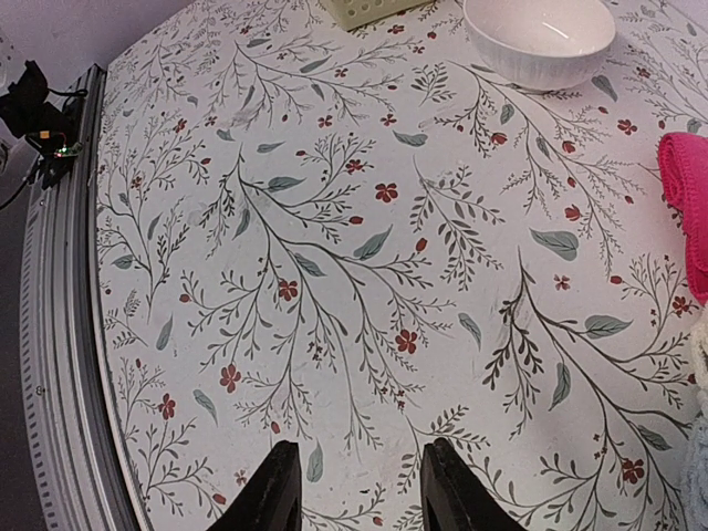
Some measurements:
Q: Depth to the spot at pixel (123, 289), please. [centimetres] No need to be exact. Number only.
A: 30
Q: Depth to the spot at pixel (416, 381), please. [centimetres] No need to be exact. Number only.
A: 21
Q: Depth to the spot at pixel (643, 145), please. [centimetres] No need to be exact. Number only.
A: 22
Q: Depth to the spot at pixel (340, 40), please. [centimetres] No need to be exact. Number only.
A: 34
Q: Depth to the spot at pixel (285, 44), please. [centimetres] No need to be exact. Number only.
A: 36
